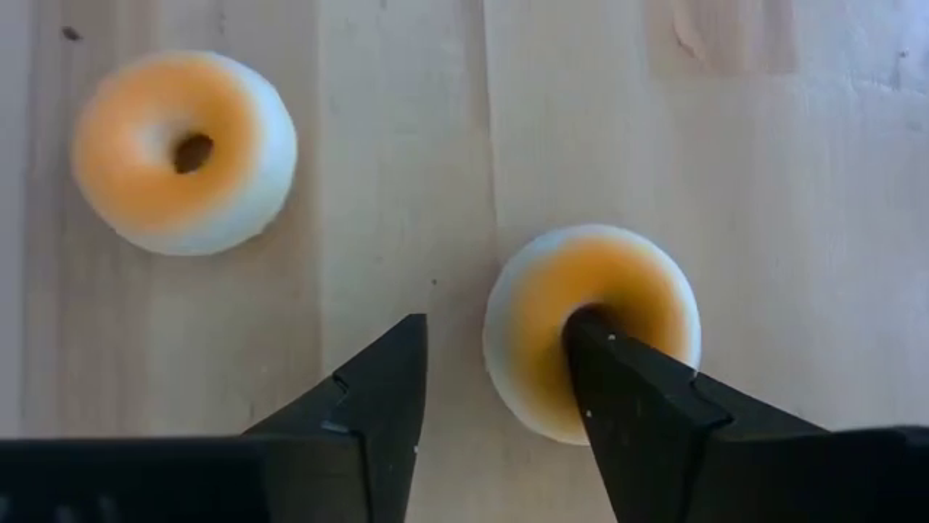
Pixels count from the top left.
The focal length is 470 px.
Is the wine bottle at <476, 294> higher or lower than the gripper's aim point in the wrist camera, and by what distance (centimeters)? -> No wine bottle in view.
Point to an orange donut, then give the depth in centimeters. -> <639, 291>, 9.9 cm
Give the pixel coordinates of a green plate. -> No green plate visible.
